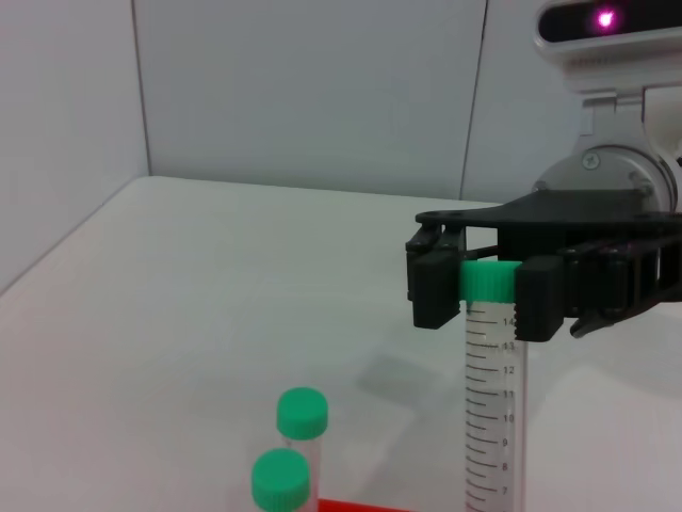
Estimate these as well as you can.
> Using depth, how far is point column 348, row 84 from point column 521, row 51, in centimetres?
About 18.8 centimetres.
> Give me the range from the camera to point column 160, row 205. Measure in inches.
About 27.6 inches.
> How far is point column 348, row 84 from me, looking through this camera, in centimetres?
About 72.3 centimetres.
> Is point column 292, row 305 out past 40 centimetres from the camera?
Yes.
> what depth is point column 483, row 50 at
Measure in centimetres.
About 70.4 centimetres.
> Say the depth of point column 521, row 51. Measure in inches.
About 27.7 inches.
